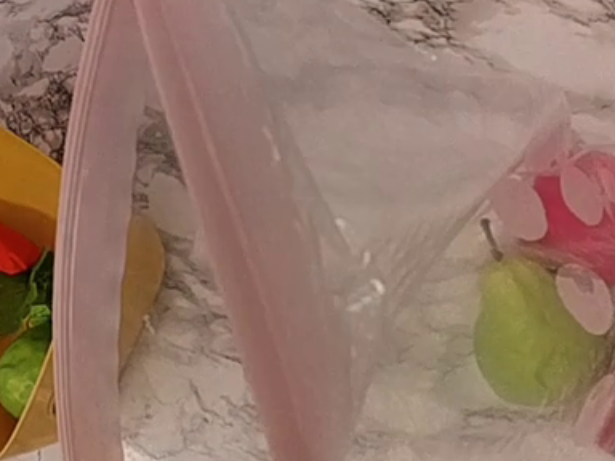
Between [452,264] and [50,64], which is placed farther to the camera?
[50,64]

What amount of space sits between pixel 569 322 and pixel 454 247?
88 mm

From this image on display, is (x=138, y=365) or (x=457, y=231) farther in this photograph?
(x=138, y=365)

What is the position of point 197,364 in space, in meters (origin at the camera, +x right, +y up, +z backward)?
(-0.076, -0.093, -0.373)

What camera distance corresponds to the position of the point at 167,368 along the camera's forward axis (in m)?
0.38

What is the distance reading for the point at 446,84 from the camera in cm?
35.5

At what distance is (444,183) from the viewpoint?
13.48 inches

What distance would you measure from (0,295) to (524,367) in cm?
39.7

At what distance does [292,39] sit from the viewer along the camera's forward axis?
1.267 feet

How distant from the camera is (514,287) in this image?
287 mm

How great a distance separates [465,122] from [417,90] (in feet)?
0.13

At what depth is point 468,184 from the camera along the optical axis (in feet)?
1.11

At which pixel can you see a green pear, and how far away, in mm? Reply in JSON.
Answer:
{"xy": [527, 335], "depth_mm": 280}

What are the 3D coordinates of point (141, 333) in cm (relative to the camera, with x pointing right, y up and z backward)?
(-12.1, -7.7, -38.9)

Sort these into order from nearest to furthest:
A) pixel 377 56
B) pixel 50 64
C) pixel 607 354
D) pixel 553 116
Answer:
1. pixel 607 354
2. pixel 553 116
3. pixel 377 56
4. pixel 50 64

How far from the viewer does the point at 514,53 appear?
34.7 centimetres

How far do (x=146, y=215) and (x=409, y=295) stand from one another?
0.656 ft

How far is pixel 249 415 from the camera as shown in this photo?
14.04 inches
